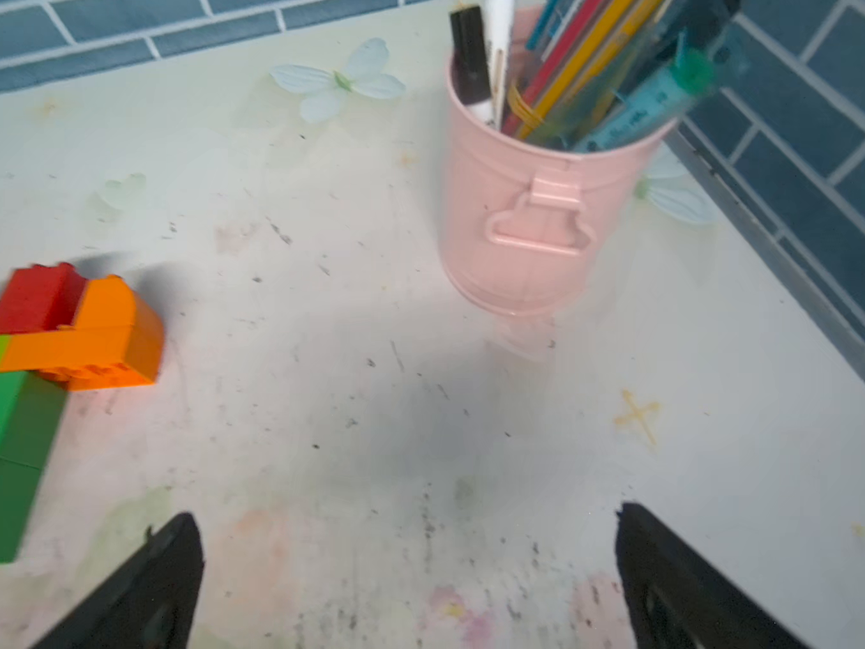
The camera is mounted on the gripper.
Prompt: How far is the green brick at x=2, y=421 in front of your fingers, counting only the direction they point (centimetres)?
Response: 9.4 centimetres

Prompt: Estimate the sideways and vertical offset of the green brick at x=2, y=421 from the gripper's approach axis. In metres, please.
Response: Left by 0.194 metres, down by 0.063 metres

